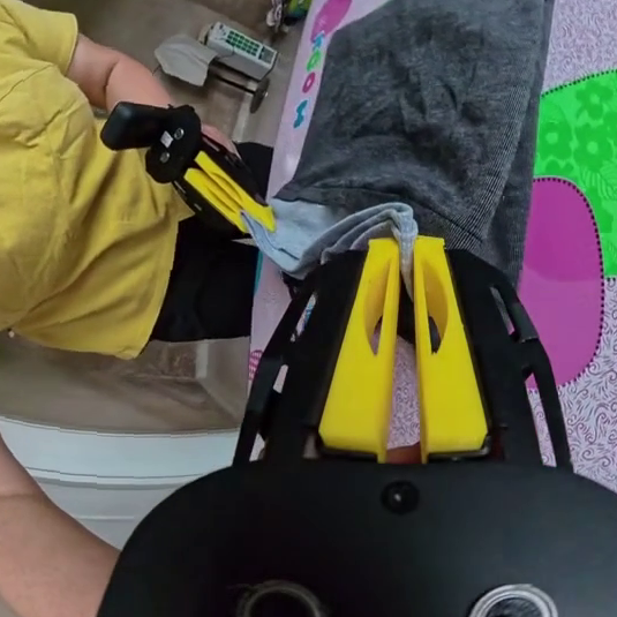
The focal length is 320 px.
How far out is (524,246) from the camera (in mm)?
157

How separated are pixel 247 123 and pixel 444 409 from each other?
3.37 metres

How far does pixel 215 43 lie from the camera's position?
88.36 inches

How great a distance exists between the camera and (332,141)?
0.946 ft

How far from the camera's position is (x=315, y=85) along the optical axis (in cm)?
38.8

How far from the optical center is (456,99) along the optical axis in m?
0.17

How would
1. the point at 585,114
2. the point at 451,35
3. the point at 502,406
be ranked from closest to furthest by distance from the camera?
the point at 502,406 < the point at 585,114 < the point at 451,35

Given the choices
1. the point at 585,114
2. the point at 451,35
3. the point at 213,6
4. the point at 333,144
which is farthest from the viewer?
the point at 213,6

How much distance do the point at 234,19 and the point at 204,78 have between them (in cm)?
90.1

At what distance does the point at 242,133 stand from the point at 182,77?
0.79m

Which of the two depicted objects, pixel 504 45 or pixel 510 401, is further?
pixel 504 45

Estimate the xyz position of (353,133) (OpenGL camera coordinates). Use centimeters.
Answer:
(3.5, 15.6, -26.3)

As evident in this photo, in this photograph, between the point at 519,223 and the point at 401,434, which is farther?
the point at 401,434

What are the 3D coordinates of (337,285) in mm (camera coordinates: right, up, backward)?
(8, 7, -97)

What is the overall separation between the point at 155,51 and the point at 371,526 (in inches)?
129.66

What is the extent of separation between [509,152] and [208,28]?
342.5 cm

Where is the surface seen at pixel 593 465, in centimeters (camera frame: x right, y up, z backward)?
(14.2, -9.5, -12.1)

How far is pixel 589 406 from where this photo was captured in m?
0.13

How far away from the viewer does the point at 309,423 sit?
6.9 cm

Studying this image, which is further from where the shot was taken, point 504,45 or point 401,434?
point 401,434

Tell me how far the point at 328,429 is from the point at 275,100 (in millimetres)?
2945

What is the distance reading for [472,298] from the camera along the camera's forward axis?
0.270 ft

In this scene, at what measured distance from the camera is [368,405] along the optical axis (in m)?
0.07
